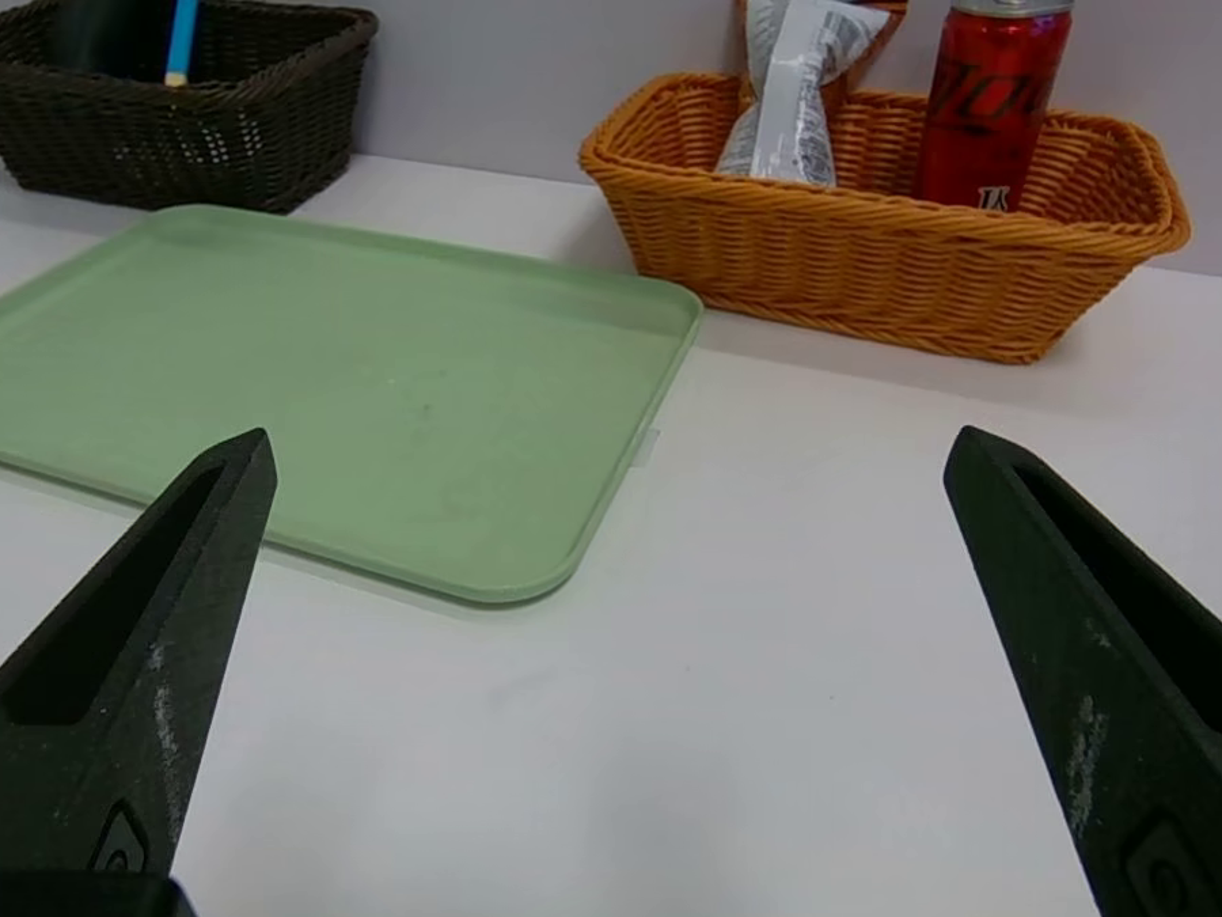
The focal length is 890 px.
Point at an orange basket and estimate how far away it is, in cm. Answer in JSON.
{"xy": [865, 262], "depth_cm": 43.8}
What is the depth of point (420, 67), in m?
0.651
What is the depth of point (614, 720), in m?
0.294
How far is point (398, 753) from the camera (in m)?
0.283
